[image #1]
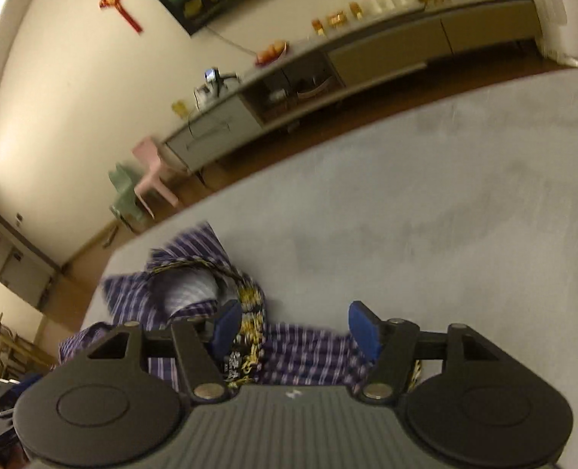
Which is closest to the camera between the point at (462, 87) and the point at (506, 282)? The point at (506, 282)
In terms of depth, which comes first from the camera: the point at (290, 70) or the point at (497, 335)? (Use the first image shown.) The point at (497, 335)
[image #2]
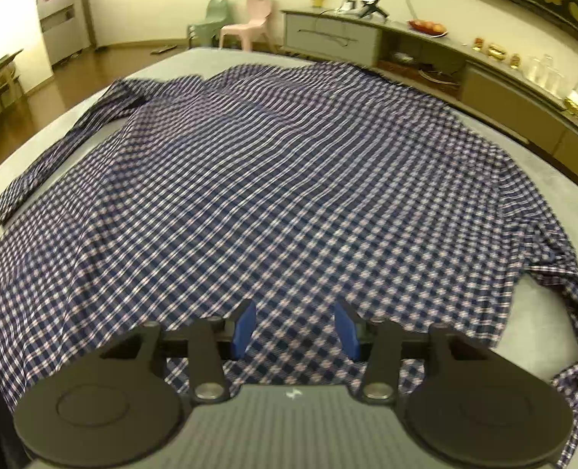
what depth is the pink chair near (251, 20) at Approx. 1.918 m
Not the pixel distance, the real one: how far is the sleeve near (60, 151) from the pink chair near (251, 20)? Approx. 2.296 m
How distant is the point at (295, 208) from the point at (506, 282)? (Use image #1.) Approx. 0.261 m
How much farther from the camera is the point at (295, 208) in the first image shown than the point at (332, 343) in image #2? 0.172 m
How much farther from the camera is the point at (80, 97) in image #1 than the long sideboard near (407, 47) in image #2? 0.349 m
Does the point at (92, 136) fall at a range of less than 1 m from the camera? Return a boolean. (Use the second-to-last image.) False
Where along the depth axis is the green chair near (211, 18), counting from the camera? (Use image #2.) Approx. 2.034 m
